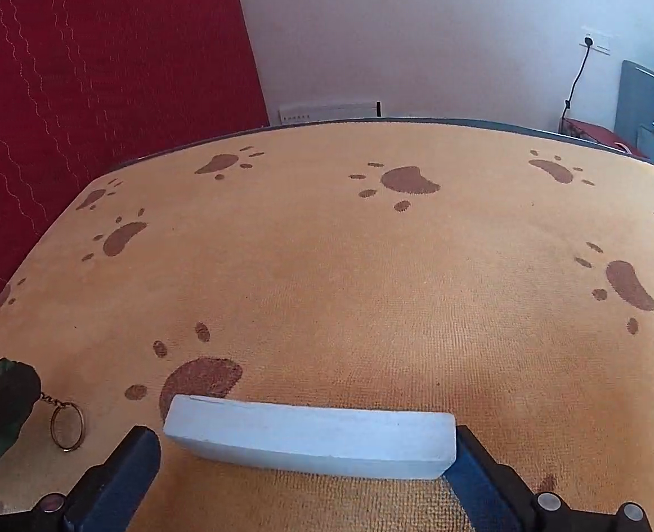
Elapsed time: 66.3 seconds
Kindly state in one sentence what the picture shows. The picture shows a gripper with a white block between its fingers over a tan, paw-print-patterned surface in a room.
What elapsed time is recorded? 66.3 seconds
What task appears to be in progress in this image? The gripper appears to be grasping or positioning itself around a white block.
Of the surface at (x=240, y=300) and the surface at (x=99, y=190), which one is farther from the camera? The surface at (x=99, y=190).
At what distance from the camera does the surface at (x=157, y=359) appear? Spell it out. Fifteen centimetres.
Depth estimate for the surface at (x=177, y=510), please. Spell it out. Nine centimetres.
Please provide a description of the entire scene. A white rectangular block lies between the two fingers of a gripper, above a tan surface patterned with brown paw prints. A dark object with a metal key ring is at the left edge. Behind the surface are a red area on the left and a pale wall with a plugged-in black cord on the right.
distance camera the flat pale blue block located at (x=310, y=442)
Spell it out. Nine centimetres.
